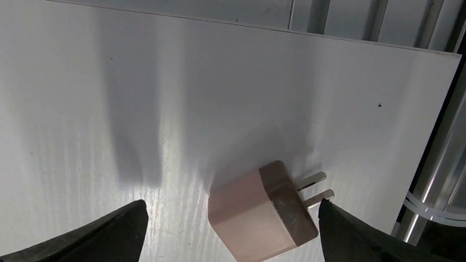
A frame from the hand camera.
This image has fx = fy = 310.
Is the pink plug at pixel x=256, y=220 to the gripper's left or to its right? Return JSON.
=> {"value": "right"}
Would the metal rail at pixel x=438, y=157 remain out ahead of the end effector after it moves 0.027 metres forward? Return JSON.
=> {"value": true}
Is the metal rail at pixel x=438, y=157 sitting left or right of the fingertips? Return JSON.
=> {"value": "right"}
